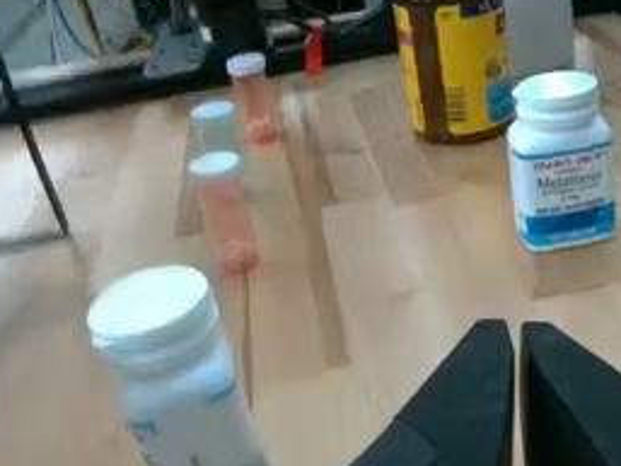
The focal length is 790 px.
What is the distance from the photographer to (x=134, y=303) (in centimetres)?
26.7

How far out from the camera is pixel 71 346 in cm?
42.1

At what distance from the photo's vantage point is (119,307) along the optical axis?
0.266 metres

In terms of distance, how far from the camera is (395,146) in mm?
542

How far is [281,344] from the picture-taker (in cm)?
38.5

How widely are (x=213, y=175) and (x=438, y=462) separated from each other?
378 millimetres

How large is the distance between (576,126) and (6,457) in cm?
29.4

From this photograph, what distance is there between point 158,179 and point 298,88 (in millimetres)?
158

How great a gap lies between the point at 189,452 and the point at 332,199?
251 millimetres

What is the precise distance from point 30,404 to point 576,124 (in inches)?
11.30

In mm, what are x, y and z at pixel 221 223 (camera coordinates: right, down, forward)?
(-47, -6, 447)

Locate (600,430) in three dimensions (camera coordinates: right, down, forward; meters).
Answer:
(0.027, 0.018, 0.069)

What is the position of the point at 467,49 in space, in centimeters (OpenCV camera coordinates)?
(10.3, -12.1, 50.2)

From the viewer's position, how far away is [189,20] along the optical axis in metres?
0.784

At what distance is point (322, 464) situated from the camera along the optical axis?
31.3 centimetres

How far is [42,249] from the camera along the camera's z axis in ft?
1.683

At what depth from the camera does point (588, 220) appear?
388 millimetres

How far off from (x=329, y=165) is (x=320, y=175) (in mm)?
14
